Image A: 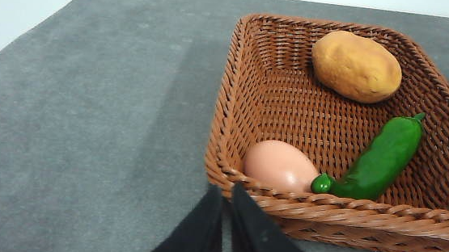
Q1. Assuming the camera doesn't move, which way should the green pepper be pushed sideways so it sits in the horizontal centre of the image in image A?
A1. left

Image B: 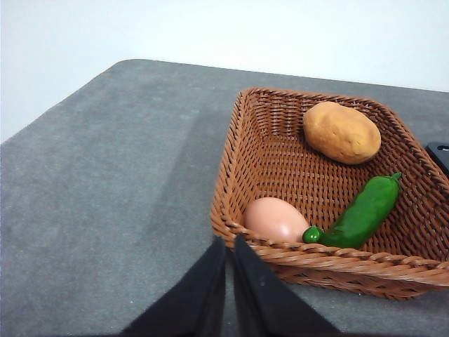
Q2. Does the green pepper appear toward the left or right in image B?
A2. right

